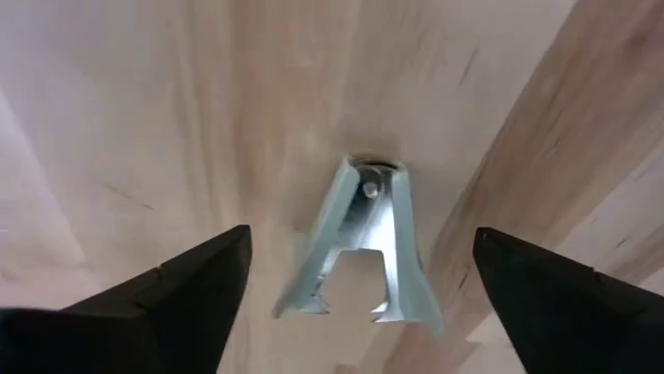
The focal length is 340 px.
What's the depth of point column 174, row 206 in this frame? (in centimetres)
11.6 cm

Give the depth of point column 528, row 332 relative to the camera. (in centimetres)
8.3 cm

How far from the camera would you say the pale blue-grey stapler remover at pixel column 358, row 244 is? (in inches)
3.9 in

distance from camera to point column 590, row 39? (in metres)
0.075 m

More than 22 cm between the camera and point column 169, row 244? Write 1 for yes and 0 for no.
0

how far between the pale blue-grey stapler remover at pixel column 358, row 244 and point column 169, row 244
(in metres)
0.078 m

